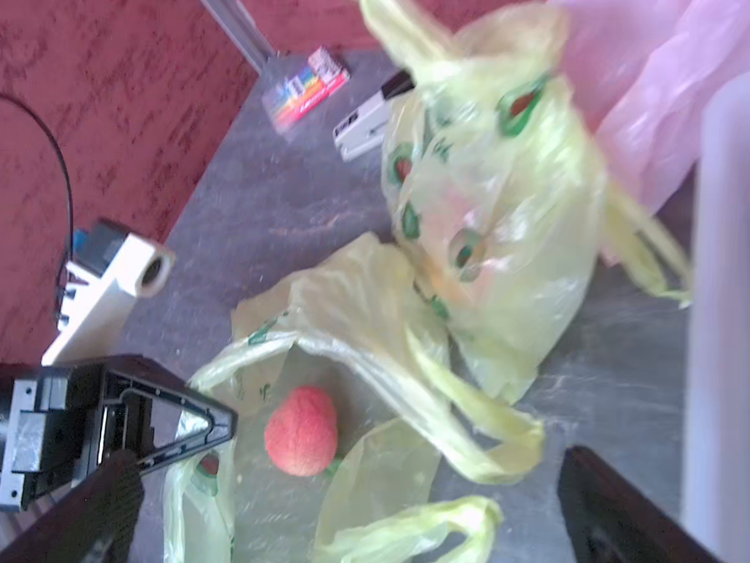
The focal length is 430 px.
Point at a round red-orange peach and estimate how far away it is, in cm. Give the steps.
Pixel: (301, 431)
Edge pixels: (264, 430), (337, 430)
Apparent size = 337 - 264 = 73 px
Actual size ≈ 6.3 cm
Depth = focal length × actual size / apparent size = 430 × 6.3 / 73 = 37.1 cm
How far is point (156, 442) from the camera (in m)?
0.265
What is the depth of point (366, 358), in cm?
24.6
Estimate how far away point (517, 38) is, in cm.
25.8
